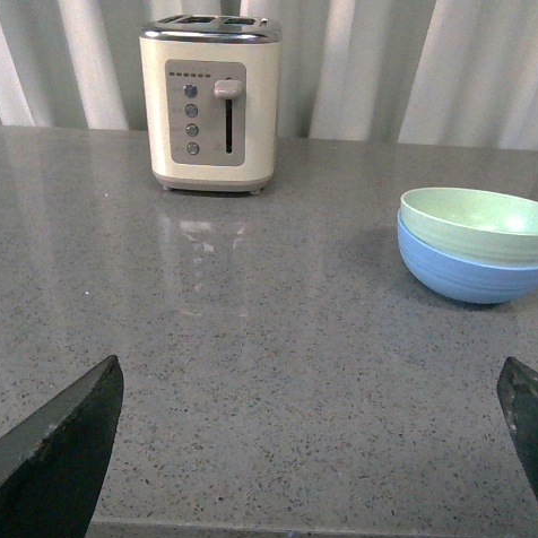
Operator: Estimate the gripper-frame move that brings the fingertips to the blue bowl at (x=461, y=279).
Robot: 0.143 meters right; 0.105 meters down; 0.221 meters forward
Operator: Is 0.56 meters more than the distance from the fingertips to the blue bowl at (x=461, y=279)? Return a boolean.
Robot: true
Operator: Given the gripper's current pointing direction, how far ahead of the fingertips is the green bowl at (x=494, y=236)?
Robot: approximately 0.213 meters
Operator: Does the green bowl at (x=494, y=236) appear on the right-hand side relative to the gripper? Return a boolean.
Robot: true
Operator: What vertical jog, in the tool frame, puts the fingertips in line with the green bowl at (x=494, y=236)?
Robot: 0.065 meters down
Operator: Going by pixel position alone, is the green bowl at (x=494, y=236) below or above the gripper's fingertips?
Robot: above
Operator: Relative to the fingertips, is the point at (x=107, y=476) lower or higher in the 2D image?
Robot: lower
